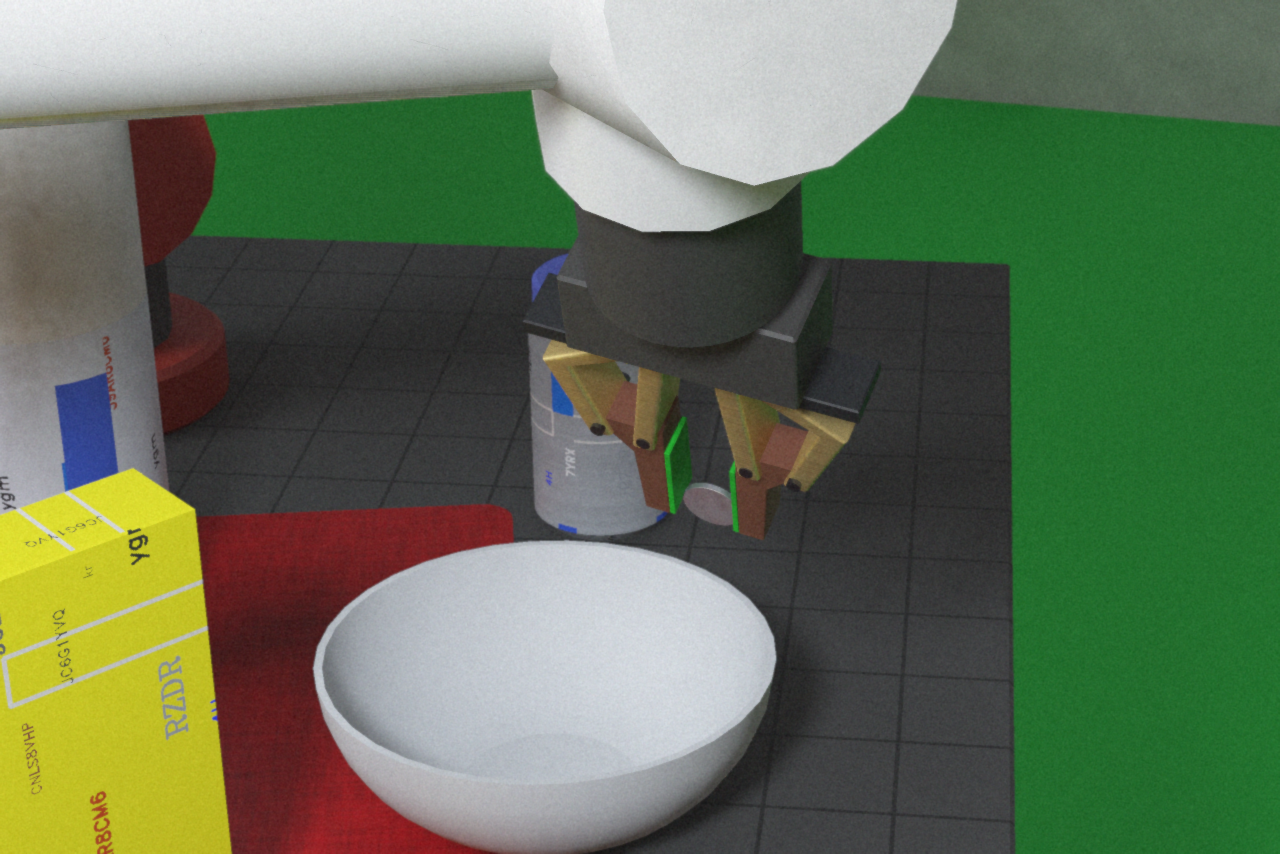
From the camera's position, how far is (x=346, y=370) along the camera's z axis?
128.8 centimetres

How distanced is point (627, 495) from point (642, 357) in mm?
399

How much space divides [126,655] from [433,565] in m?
0.217

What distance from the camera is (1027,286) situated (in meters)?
3.685

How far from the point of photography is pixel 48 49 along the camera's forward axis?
517mm

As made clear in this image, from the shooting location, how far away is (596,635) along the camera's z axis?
99.7cm

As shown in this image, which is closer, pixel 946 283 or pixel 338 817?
pixel 338 817

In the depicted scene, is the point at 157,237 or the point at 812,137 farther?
the point at 157,237

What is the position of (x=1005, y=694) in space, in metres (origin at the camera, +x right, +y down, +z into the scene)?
(0.146, 0.107, 1.006)

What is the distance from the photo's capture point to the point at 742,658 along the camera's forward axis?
951mm

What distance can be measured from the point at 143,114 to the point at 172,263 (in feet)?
2.891

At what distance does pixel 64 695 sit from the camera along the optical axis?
770mm

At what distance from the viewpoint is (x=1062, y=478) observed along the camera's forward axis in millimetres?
3146

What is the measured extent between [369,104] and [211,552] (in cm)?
340.2

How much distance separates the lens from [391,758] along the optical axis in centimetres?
86.2

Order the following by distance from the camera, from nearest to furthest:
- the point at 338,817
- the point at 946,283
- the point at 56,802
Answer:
the point at 56,802, the point at 338,817, the point at 946,283

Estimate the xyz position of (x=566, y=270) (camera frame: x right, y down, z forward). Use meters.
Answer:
(-0.020, -0.043, 0.700)
